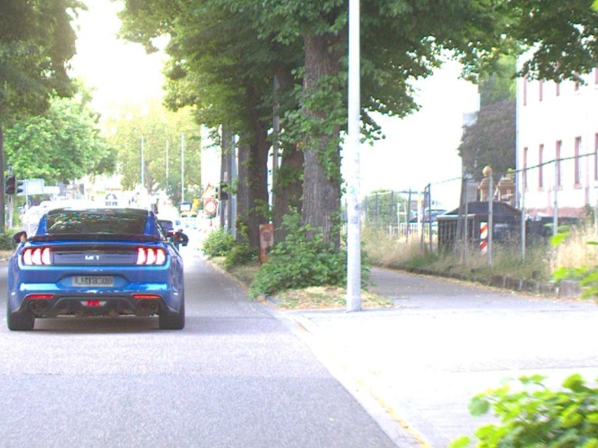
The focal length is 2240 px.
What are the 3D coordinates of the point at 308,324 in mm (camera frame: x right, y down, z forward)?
(111, 1149, 25714)

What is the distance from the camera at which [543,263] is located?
38295 millimetres

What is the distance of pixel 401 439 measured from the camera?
1354 centimetres

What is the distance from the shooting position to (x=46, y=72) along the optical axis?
247ft

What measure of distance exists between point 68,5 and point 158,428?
50199mm

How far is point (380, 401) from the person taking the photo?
16121 mm

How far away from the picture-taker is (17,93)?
244 feet

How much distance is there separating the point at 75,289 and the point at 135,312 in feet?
3.87

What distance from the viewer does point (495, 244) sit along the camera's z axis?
50.1m

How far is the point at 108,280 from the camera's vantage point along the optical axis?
75.0ft

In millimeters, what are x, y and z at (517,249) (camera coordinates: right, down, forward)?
(4119, 479, 42437)

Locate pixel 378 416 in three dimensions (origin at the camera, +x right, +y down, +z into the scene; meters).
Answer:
(0.53, 1.28, 14.96)

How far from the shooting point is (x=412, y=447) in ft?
43.0

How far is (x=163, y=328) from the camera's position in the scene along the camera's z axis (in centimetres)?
2310
